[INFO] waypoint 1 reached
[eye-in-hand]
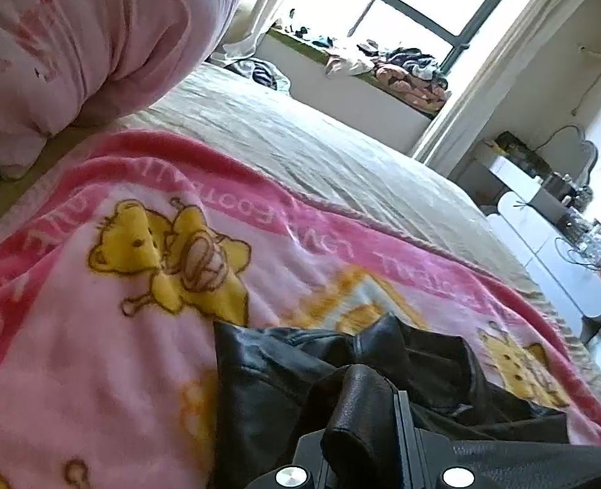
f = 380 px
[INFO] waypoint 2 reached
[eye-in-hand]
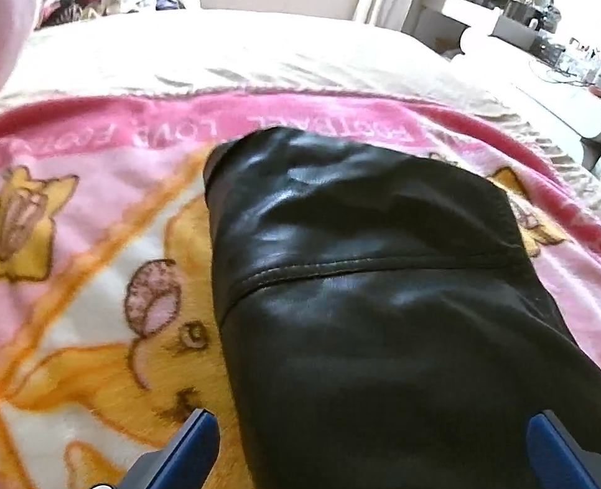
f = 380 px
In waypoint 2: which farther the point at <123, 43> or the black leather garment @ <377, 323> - the point at <123, 43>
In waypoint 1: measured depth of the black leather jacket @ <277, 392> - 0.9 feet
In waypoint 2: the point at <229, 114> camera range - 1.7 feet
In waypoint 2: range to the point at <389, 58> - 3.2 feet
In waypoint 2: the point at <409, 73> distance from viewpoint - 2.9 feet
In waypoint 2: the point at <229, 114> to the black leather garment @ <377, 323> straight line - 1.4 feet
